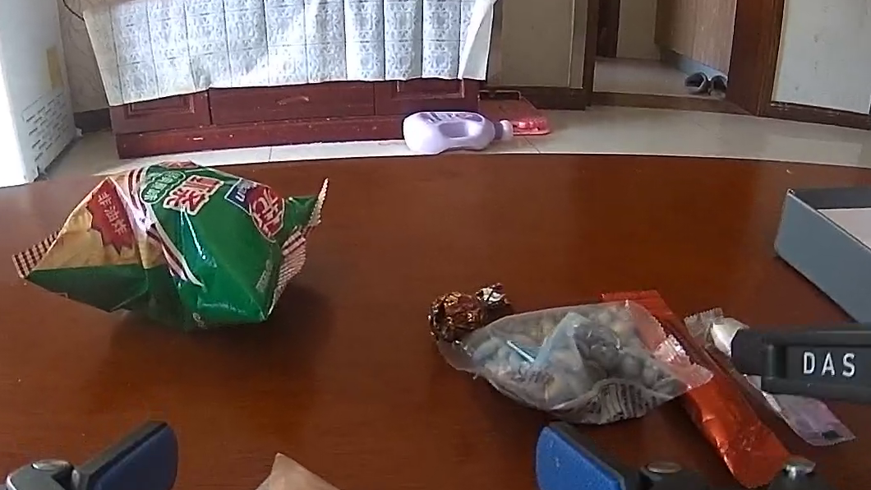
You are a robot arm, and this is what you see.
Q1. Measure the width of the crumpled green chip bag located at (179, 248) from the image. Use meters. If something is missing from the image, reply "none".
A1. 0.075

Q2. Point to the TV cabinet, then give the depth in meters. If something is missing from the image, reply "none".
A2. (294, 43), 1.748 metres

